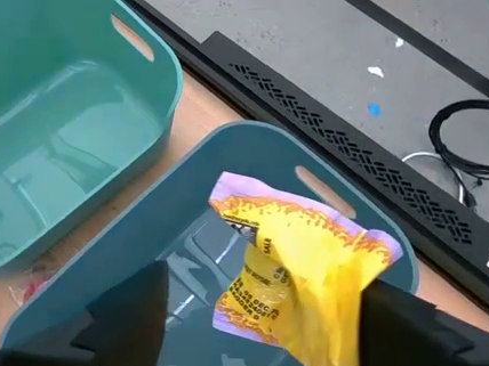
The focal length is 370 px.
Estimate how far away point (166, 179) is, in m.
0.207
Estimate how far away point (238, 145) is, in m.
0.234
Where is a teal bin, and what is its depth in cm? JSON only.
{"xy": [9, 115], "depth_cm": 30.2}
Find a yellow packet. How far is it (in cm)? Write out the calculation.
Location: (288, 307)
Opposite edges: (271, 344), (322, 204)
Size in the image = √((322 − 271)² + (344 − 204)²) = 149 px
Physical size ≈ 4.0 cm
Depth = focal length × physical size / size in the image = 370 × 4.0 / 149 = 9.9 cm
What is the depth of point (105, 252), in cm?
21.0
